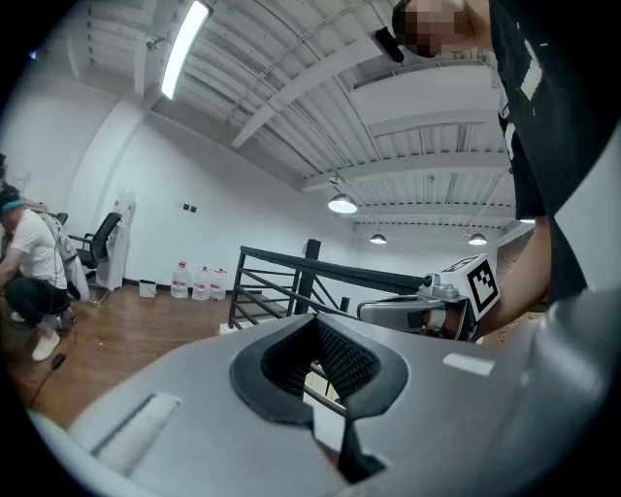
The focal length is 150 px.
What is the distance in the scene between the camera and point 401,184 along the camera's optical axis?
2.851 m

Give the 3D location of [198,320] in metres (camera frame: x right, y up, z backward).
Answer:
(-1.244, -0.816, -1.279)

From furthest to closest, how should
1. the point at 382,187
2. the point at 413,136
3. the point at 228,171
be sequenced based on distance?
the point at 382,187 > the point at 228,171 > the point at 413,136

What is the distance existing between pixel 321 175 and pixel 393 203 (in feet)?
7.323

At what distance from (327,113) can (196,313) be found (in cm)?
307.8

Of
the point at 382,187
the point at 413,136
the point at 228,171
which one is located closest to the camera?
the point at 413,136

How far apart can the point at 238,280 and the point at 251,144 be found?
2.470 metres

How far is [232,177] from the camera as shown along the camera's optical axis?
2.205 m

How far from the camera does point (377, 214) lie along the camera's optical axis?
405.2cm

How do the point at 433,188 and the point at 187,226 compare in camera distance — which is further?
the point at 433,188

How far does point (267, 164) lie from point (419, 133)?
8.722ft

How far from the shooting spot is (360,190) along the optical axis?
3.514m

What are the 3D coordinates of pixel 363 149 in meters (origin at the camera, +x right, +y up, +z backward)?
(0.876, 1.637, -2.133)

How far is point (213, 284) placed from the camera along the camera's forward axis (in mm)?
2006

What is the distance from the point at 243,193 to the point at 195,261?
1.403 meters

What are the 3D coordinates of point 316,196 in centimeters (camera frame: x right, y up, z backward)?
(15.0, 139.8, -393.6)

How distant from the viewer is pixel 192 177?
67.91 inches

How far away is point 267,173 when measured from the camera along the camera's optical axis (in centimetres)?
270.4

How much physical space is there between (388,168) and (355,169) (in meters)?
0.614

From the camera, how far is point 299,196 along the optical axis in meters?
3.458

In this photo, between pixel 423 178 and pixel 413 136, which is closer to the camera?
pixel 413 136

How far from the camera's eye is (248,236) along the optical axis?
8.538 ft

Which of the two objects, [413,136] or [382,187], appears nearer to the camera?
[413,136]
